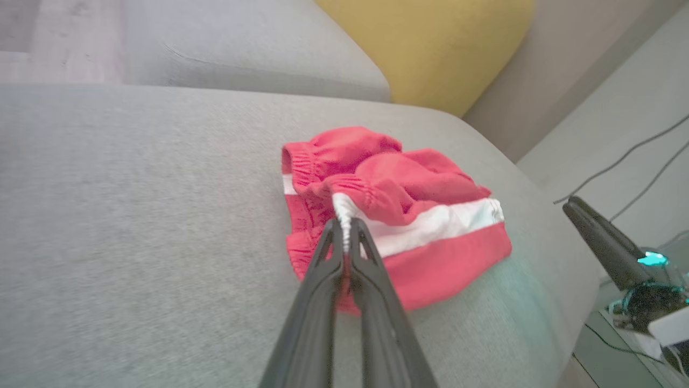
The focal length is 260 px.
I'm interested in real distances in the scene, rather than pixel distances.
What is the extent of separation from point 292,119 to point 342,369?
0.923 feet

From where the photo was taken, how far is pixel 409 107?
56.3 centimetres

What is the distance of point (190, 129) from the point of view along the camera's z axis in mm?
259

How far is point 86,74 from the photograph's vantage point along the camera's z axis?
76.1 centimetres

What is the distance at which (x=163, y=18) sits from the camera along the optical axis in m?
0.46

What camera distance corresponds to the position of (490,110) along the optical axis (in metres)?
0.87

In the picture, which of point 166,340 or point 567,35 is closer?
point 166,340

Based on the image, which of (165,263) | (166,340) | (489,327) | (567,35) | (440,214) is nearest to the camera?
(166,340)

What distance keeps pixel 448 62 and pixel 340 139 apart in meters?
0.61

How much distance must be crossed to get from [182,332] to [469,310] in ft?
0.81

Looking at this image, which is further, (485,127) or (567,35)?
(485,127)

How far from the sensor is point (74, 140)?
20.2 cm

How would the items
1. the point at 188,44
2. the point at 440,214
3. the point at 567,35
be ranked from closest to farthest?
1. the point at 440,214
2. the point at 188,44
3. the point at 567,35

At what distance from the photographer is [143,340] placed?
14.2 centimetres

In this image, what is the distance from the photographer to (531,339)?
0.28 m

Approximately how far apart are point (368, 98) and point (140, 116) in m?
0.55

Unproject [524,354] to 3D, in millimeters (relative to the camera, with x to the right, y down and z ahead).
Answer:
(186, 154, 265)

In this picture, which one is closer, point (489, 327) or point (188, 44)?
point (489, 327)

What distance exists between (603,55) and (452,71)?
40.3 cm

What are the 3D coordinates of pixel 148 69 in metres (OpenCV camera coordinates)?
(-0.330, -0.229, 0.428)

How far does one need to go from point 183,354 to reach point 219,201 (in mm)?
112

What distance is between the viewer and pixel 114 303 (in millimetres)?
146

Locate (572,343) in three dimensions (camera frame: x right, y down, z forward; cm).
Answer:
(27.9, 16.9, 30.9)
